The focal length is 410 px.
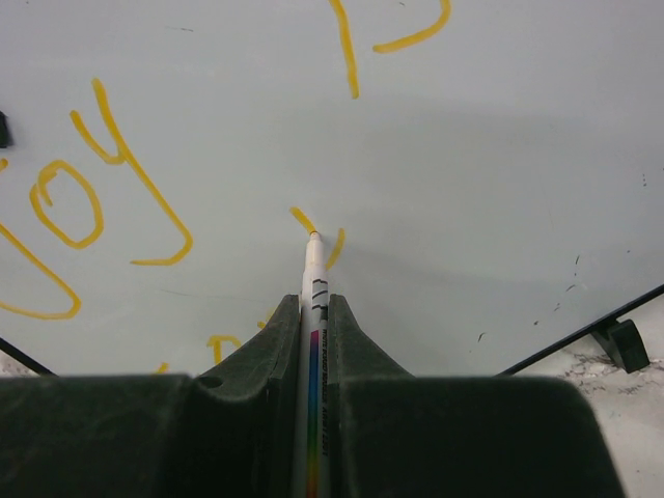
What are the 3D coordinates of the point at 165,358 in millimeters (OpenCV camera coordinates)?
(-87, 55, 209)

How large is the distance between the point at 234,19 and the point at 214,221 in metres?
0.077

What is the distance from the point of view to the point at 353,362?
8.7 centimetres

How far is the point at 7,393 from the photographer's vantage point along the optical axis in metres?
0.034

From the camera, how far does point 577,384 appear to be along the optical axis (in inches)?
9.64

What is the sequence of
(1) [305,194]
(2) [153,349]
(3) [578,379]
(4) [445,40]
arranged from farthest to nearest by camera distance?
(3) [578,379], (2) [153,349], (1) [305,194], (4) [445,40]

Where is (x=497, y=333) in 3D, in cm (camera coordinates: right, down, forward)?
(8.9, 4.5, 22.2)

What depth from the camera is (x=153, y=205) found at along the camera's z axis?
0.168m

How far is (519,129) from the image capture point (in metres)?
0.166

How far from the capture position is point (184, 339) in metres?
0.204

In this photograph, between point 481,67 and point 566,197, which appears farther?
point 566,197

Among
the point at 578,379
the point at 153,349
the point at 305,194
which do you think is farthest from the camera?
the point at 578,379

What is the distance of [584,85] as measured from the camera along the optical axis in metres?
0.160

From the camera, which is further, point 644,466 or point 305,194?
point 644,466

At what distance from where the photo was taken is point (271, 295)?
19.4 cm

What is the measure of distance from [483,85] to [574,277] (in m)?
0.113

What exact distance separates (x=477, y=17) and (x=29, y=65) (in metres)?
0.159

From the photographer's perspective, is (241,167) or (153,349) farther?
(153,349)

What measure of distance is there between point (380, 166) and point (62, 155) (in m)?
0.124

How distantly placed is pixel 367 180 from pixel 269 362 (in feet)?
0.338

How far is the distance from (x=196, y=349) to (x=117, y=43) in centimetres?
14.0

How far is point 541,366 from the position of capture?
9.97 inches

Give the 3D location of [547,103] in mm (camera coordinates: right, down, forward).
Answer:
(85, -60, 162)
